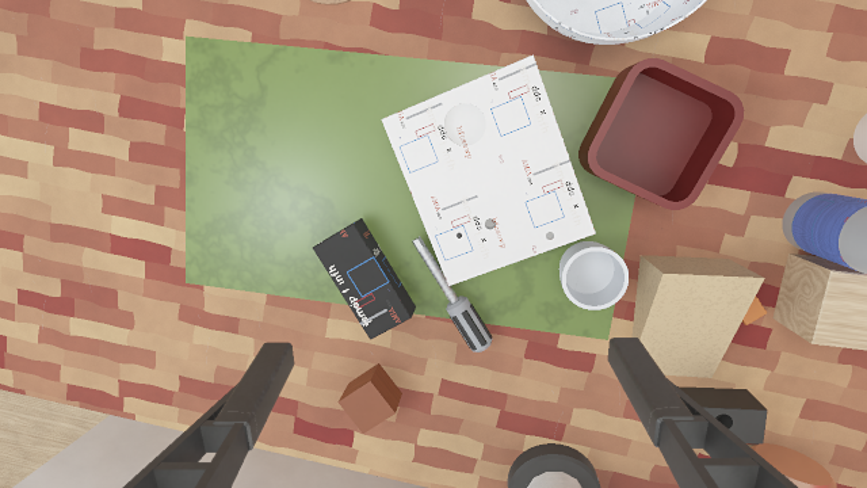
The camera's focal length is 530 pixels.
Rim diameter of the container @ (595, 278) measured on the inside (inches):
1.9
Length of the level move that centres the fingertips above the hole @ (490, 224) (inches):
0.8
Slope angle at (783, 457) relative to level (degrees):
90
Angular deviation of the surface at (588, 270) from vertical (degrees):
90
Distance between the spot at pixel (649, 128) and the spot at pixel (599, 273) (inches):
5.2
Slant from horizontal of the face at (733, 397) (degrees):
90
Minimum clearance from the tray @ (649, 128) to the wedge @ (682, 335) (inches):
1.9
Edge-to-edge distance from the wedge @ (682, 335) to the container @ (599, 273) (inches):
0.7
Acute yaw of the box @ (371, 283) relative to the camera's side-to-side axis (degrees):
59
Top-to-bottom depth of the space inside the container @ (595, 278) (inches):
1.2
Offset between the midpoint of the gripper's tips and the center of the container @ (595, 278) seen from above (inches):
4.7
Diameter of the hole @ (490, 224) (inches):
0.4
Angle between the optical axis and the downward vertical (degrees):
13
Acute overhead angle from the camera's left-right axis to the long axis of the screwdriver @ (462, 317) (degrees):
58
